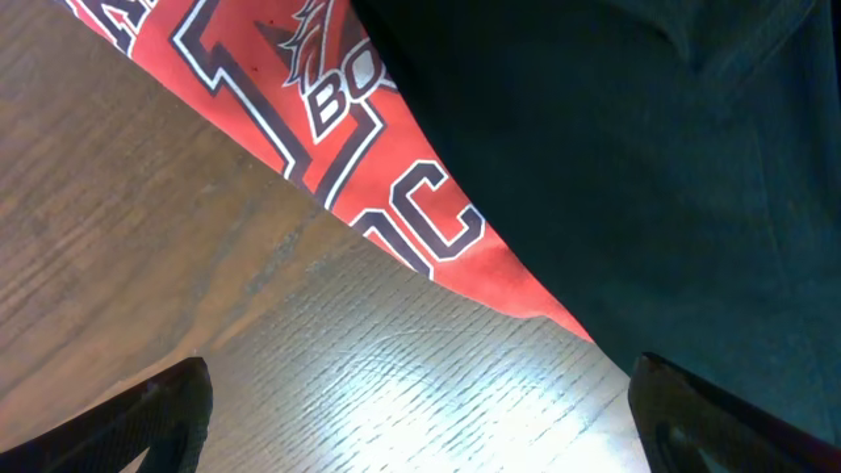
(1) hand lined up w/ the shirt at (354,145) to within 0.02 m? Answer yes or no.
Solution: No.
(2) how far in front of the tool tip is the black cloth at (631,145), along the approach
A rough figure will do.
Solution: 13 cm in the pointing direction.
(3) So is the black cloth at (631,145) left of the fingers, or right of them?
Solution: Should be right.
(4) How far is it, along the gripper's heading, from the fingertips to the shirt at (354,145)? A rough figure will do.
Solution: Approx. 13 cm.
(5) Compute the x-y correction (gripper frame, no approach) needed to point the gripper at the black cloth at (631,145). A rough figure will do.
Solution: It's 10 cm right and 3 cm up.
